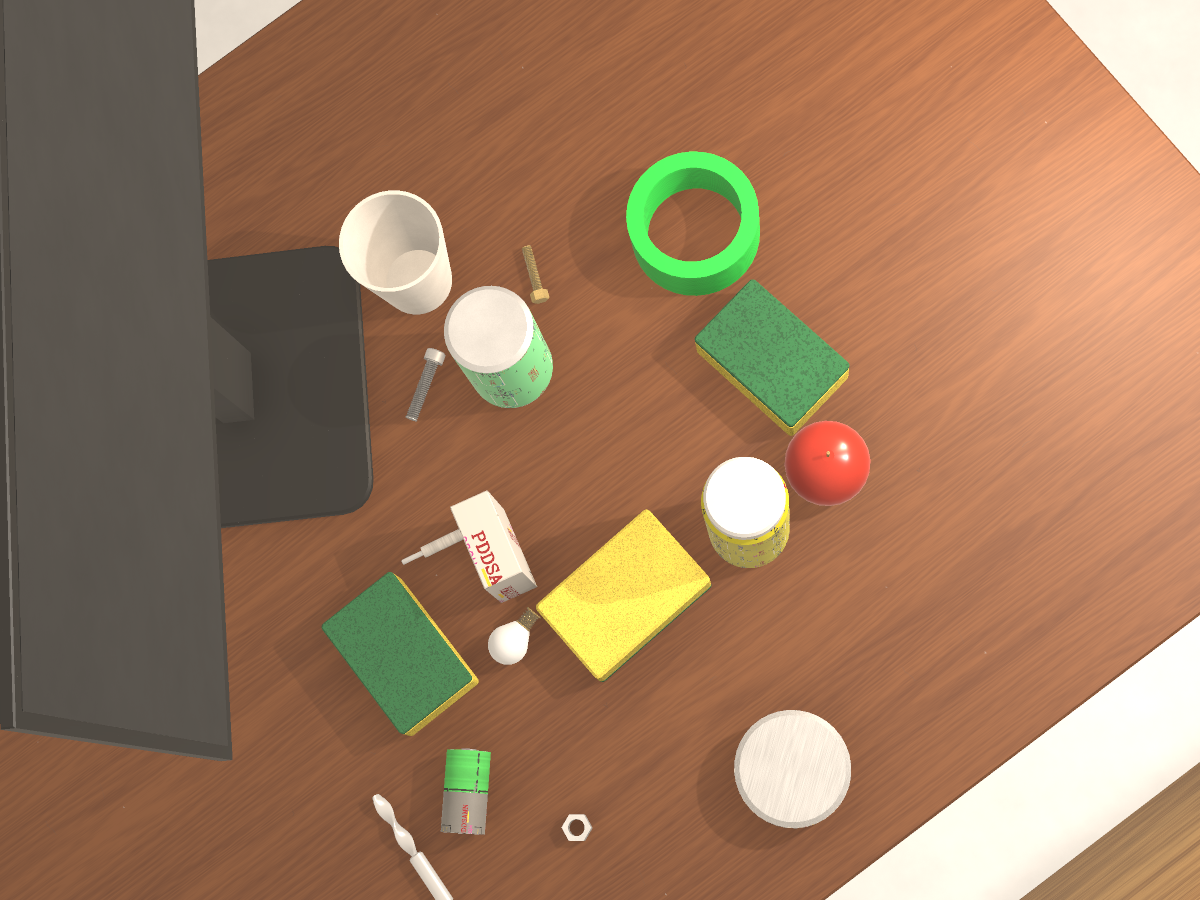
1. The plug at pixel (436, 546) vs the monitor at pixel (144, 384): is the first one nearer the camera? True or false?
False
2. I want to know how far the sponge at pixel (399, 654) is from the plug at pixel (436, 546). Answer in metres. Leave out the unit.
0.09
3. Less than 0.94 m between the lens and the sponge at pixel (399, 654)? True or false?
False
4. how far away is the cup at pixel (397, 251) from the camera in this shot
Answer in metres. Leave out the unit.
1.51
